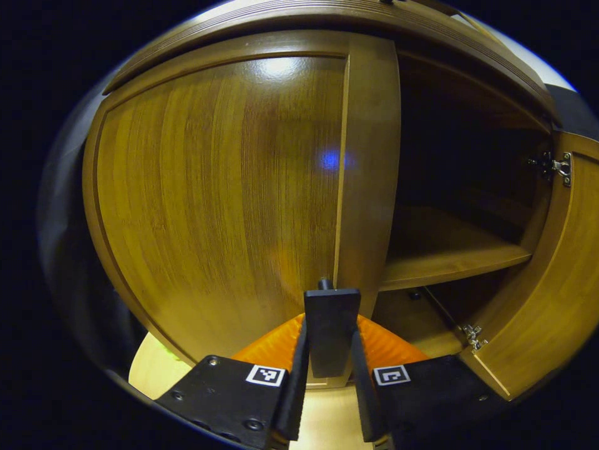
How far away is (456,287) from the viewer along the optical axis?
298 millimetres

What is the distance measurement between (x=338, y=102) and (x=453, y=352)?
1.516 ft

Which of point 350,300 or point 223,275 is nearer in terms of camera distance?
point 350,300

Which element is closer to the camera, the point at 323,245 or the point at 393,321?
the point at 323,245

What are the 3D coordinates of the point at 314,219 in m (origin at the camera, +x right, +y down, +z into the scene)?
(0.008, -0.003, 0.115)

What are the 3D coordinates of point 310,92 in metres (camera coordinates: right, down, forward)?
(0.002, -0.083, 0.088)

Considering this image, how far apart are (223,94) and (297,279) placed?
145 millimetres

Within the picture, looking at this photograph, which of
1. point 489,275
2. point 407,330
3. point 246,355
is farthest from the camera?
point 407,330

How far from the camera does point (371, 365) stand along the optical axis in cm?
6.9

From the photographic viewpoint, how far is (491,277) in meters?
0.209

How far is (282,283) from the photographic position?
133 millimetres

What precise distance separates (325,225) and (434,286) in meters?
0.422

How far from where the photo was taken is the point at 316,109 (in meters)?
0.092

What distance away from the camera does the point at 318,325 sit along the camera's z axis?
10.7 cm

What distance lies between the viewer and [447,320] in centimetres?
29.2

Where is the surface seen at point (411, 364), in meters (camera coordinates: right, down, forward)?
(0.046, 0.072, 0.057)

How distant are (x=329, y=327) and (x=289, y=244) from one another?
64 millimetres

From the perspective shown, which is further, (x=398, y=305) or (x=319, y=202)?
(x=398, y=305)

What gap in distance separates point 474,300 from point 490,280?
60mm

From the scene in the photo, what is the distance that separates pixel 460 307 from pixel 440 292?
7.4 cm

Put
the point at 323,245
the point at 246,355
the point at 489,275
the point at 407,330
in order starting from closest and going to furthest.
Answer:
the point at 246,355, the point at 323,245, the point at 489,275, the point at 407,330

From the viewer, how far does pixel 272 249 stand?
125 millimetres

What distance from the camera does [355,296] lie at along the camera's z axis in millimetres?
101
